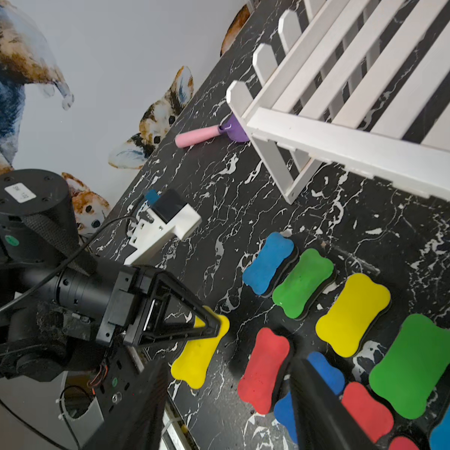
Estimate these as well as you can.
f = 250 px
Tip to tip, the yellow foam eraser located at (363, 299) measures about 6.8 cm.
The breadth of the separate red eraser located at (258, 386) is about 3.6 cm.
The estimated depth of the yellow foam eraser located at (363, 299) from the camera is 23.5 cm.
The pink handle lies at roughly 49.1 cm from the camera.
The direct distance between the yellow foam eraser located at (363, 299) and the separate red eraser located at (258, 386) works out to 13.1 cm.
